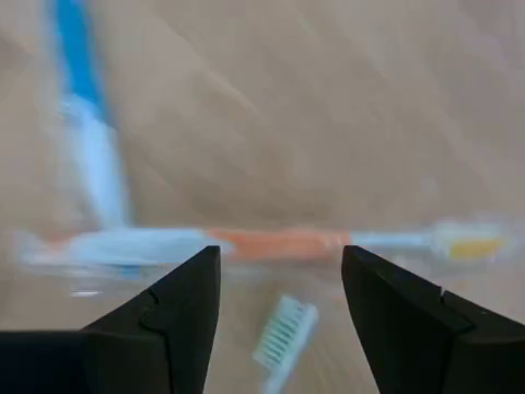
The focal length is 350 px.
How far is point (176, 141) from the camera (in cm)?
14.2
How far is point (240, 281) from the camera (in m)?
0.146
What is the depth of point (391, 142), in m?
0.150
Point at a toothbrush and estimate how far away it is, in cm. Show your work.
Position in the image: (85, 108)
Opposite edges: (65, 118), (108, 108)
Span in pixels = √((108 − 65)² + (118 − 108)²) = 44 px
Physical span ≈ 1.7 cm
Distance from the camera = focal length × physical span ÷ span in pixels = 350 × 1.7 ÷ 44 = 13.5 cm
